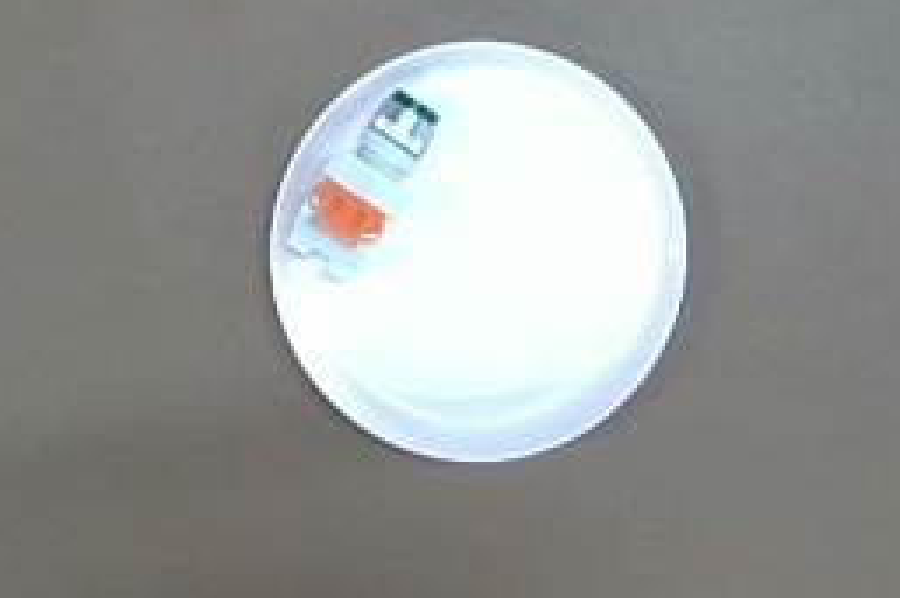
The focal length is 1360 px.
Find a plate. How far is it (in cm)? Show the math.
Location: (509, 305)
Edge pixels: (478, 43), (478, 459)
Size in pixels = 459 - 43 = 416 px
True size: about 18.3 cm
Depth = focal length * true size / size in pixels = 1360 * 18.3 / 416 = 59.8 cm
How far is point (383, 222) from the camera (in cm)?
58.5
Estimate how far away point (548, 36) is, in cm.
59.6
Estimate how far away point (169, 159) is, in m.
0.61
